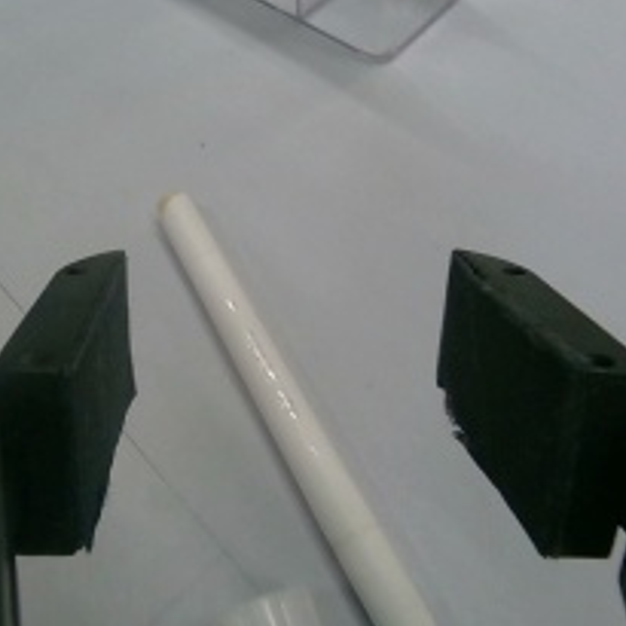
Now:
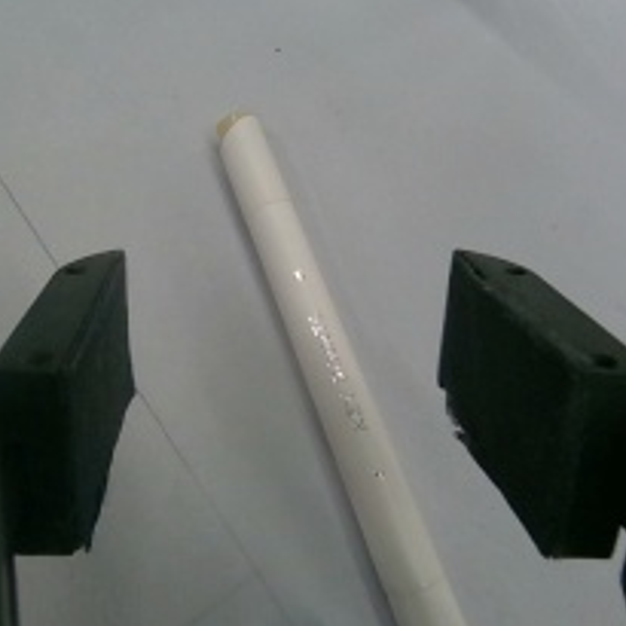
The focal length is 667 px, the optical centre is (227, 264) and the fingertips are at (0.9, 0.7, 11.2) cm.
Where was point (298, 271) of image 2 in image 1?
[230, 302]
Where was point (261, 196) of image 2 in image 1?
[196, 250]
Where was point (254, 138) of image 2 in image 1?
[187, 208]
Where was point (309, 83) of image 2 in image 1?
[229, 166]
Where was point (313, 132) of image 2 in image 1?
[235, 201]
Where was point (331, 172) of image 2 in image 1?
[253, 229]
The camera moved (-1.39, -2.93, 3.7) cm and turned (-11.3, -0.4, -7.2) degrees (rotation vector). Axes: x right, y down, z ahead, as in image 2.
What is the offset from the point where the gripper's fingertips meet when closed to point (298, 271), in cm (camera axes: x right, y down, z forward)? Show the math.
Match in image 1: (230, 302)
Lens distortion: small
With the camera's turn undone = (230, 302) rotated by (11.3, 0.4, 7.2) degrees = (238, 171)
Disparity in y = 171 - 271 = -100 px
Pixels from centre = 171 - 264 = -93 px
Depth = (focal length * move down - pixels from centre * move ahead) / disparity = (667 * (-2.93) - (-93) * 3.7) / (-100) = (-1954.31 - (-344.1)) / (-100) = -1610.21 / (-100) = 16.1 cm
Right of the camera = (x - centre x) * depth / focal length = (298 - 227) * 16.1 / 667 = 1.7 cm
Down from the camera = (y - centre y) * depth / focal length = (271 - 264) * 16.1 / 667 = 0.2 cm
From the fingertips = (right, down, depth) - fingertips = (1.7, 0.2, 16.1) - (0.9, 0.7, 11.2) = (0.8, -0.5, 4.9) cm
Would closing now pinch that exact spot? no
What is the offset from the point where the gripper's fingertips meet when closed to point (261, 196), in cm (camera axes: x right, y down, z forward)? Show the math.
Match in image 1: (196, 250)
Lens distortion: small
With the camera's turn undone = (196, 250) rotated by (11.3, 0.4, 7.2) degrees = (210, 113)
Disparity in y = 113 - 196 = -83 px
Pixels from centre = 113 - 264 = -151 px
Depth = (focal length * move down - pixels from centre * move ahead) / disparity = (667 * (-2.93) - (-151) * 3.7) / (-83) = (-1954.31 - (-558.7)) / (-83) = -1395.61 / (-83) = 16.8 cm
Right of the camera = (x - centre x) * depth / focal length = (261 - 227) * 16.8 / 667 = 0.9 cm
Down from the camera = (y - centre y) * depth / focal length = (196 - 264) * 16.8 / 667 = -1.7 cm
From the fingertips = (right, down, depth) - fingertips = (0.9, -1.7, 16.8) - (0.9, 0.7, 11.2) = (0.0, -2.4, 5.6) cm
Would closing now pinch that exact spot? no
